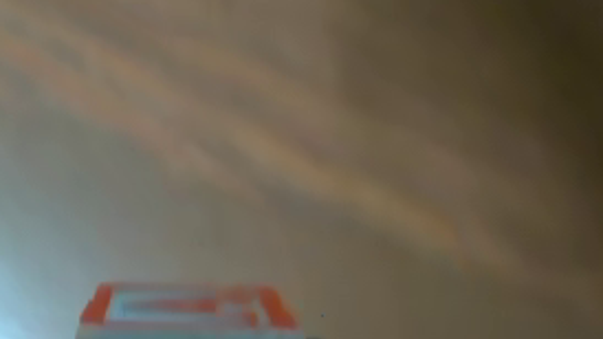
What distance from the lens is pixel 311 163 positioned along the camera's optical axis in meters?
0.301

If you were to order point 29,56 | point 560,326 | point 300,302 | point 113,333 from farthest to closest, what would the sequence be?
1. point 560,326
2. point 300,302
3. point 29,56
4. point 113,333

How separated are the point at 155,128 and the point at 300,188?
65 mm

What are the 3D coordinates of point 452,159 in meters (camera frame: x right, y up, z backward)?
(0.061, 0.004, -0.313)

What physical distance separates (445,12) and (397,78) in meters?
0.035

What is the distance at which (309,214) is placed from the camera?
30.1cm

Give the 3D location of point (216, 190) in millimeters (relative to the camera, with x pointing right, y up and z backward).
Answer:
(-35, -9, -293)

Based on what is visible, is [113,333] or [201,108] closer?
[113,333]

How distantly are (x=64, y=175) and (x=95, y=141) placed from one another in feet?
0.060

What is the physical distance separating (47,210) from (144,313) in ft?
0.662

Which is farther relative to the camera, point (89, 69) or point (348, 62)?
point (348, 62)

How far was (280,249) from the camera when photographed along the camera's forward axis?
299 millimetres

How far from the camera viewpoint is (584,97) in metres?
0.325

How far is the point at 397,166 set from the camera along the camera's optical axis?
308 millimetres

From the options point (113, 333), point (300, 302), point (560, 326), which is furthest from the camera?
point (560, 326)

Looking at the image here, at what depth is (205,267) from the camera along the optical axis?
0.959ft

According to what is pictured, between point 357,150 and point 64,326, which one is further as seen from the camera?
point 357,150

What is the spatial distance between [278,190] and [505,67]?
10.9 cm

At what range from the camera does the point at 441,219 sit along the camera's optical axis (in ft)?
1.026

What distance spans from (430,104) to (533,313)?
98mm

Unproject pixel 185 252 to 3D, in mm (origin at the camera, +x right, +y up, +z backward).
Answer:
(-48, -34, -290)

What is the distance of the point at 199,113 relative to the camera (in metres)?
0.290

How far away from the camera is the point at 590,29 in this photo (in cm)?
32.5
